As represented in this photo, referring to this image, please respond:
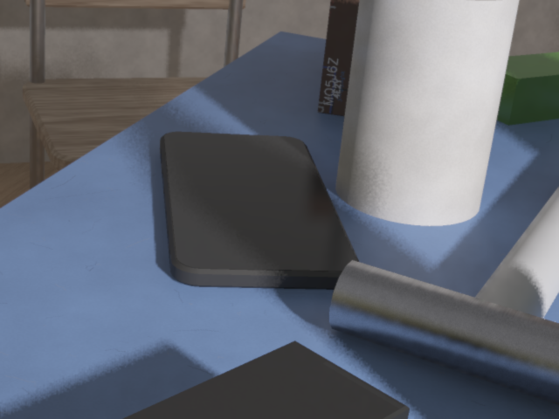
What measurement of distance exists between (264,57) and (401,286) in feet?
1.27

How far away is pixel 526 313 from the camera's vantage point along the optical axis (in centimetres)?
35.3

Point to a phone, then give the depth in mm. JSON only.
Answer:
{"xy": [249, 213], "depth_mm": 453}

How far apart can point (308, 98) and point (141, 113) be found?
1.21m

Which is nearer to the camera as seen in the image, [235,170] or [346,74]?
[235,170]

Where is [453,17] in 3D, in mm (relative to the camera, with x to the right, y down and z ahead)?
(75, -82, 441)

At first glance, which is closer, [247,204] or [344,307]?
[344,307]

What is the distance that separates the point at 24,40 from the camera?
2636 millimetres

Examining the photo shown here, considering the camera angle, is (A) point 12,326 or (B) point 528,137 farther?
(B) point 528,137

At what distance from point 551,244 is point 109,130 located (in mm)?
1378

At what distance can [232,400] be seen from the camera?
0.875ft

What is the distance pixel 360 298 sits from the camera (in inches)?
14.38

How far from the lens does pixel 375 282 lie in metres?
0.37

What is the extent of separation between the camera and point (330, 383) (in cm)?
27.8

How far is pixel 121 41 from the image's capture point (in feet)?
8.95

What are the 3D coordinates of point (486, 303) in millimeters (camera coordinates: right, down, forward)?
(72, 33, 358)

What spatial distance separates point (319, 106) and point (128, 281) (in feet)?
0.81

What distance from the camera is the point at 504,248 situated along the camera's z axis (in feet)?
1.53
